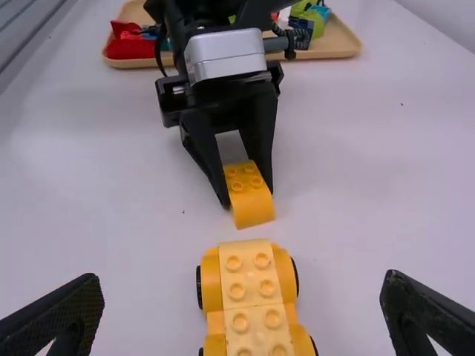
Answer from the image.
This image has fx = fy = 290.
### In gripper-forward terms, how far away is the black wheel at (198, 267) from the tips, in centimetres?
6.9 cm

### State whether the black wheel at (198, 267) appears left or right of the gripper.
left

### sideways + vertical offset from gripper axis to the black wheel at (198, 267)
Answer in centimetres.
left 2.6 cm, then down 5.4 cm

